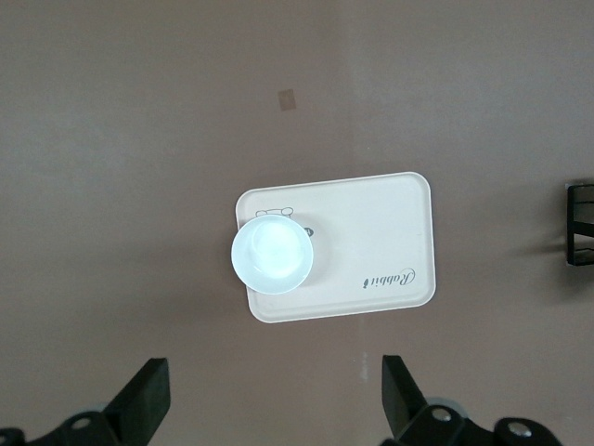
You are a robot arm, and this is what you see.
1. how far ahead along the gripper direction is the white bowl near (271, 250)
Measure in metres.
Around 0.400 m
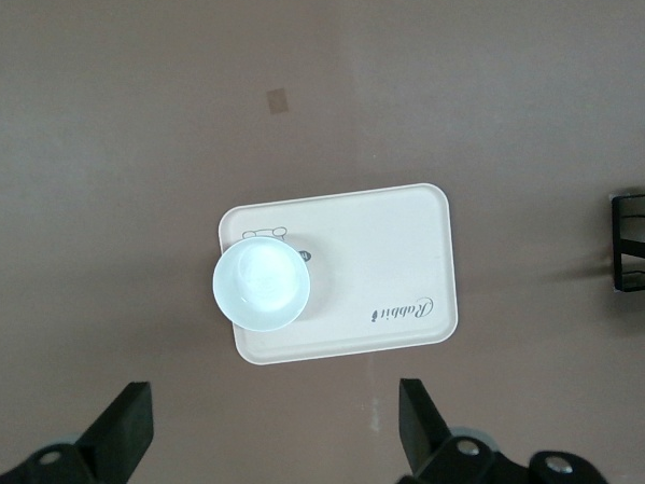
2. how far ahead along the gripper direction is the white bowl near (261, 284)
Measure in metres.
Around 0.384 m
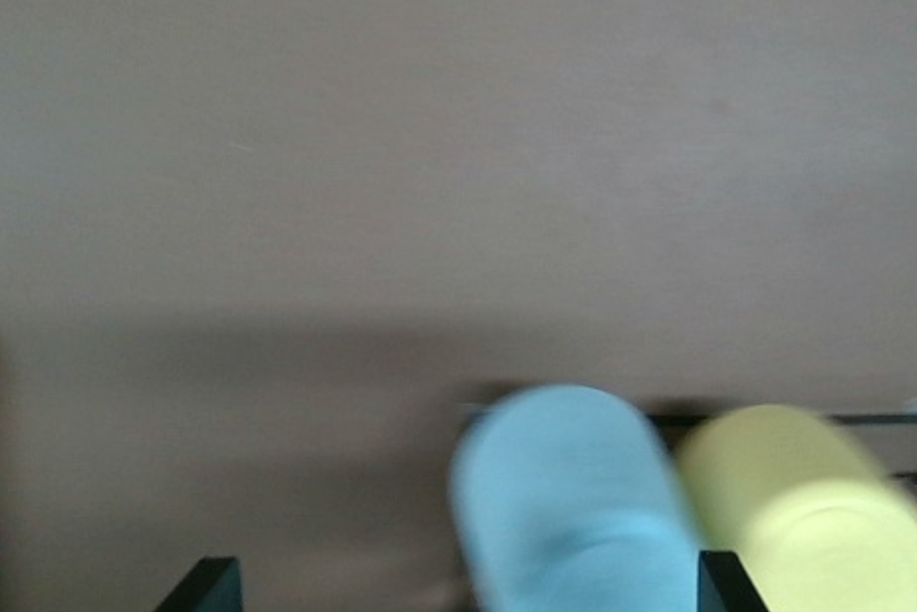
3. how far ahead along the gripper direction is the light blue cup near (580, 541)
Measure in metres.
Around 0.046 m
